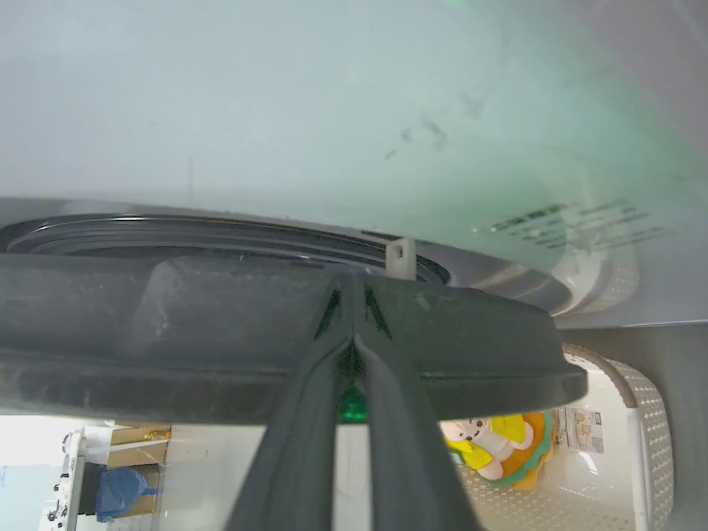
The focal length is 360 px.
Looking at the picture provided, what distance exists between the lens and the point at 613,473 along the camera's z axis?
1.519 feet

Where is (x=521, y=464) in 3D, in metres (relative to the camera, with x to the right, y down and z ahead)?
(0.235, 0.279, 0.508)

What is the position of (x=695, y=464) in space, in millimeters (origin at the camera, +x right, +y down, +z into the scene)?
(390, 227, 403)

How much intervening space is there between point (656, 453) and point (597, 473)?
0.131m

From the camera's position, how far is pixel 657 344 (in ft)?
1.466

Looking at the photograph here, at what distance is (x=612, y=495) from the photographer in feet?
1.506

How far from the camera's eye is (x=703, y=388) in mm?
407

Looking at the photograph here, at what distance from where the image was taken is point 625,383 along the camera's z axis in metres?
0.356

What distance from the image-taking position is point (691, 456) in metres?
0.408

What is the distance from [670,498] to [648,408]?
0.361 ft

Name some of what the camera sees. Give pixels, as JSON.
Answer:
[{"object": "door", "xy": [94, 325]}]

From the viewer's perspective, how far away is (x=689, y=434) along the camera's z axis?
0.412 meters

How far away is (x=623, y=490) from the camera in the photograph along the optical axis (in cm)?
45.1

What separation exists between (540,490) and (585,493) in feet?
0.193
